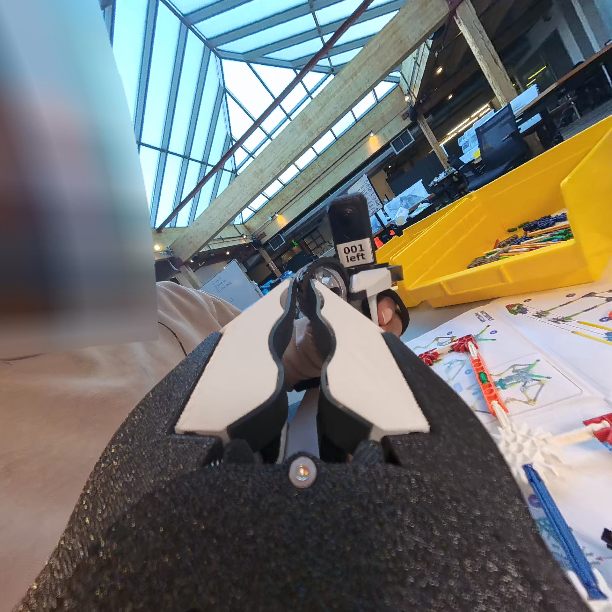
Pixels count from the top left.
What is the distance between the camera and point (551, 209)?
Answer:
about 43.6 centimeters
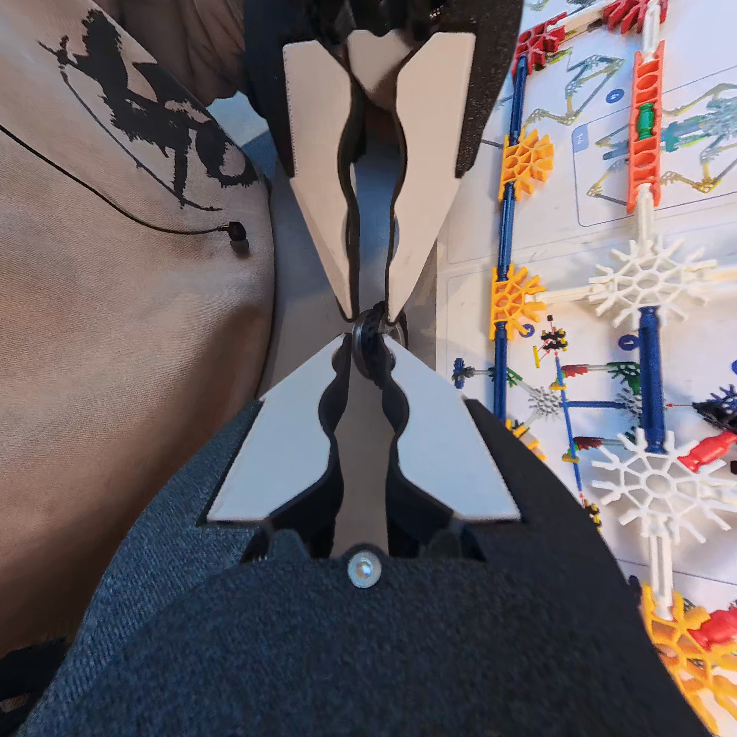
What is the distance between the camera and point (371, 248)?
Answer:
about 20.6 centimeters
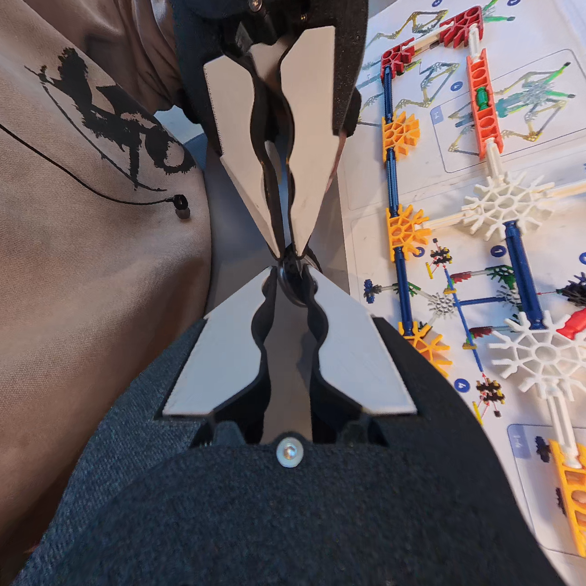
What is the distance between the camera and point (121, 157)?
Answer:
about 21.0 centimeters
